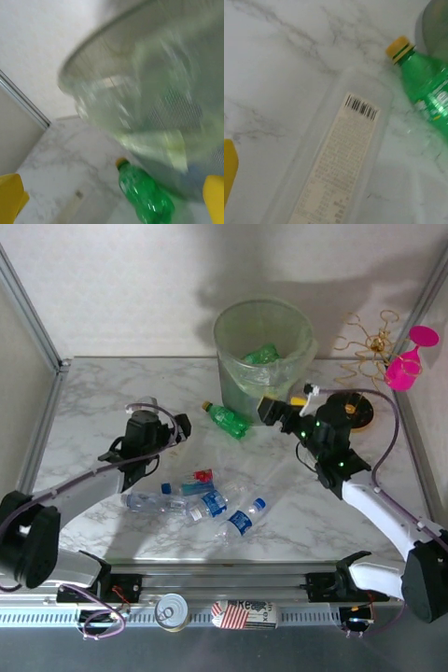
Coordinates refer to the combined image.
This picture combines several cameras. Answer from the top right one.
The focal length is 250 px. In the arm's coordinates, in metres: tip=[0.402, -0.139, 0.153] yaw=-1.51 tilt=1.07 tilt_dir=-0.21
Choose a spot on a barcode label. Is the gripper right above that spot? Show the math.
Barcode label: at (339, 160)
Where the gripper would land: (306, 174)
Gap right in the image ≈ 0.023 m
Gap up in the image ≈ 0.011 m
Image right, in the arm's axes = (cos(yaw), sin(yaw)) = (cos(-1.51), sin(-1.51)) = (0.061, -0.998)
Image up, in the arm's axes = (-sin(yaw), cos(yaw)) = (0.998, 0.061)
Move = gap right * image right + gap up * image up = 0.023 * (0.061, -0.998) + 0.011 * (0.998, 0.061) = (0.012, -0.022) m
Goal = tip + move = (0.402, -0.139) + (0.012, -0.022) = (0.414, -0.161) m
Distance to move = sqrt(0.012^2 + (-0.022)^2) = 0.025 m
Lined up (within 0.02 m)? 0.025 >= 0.02, so no
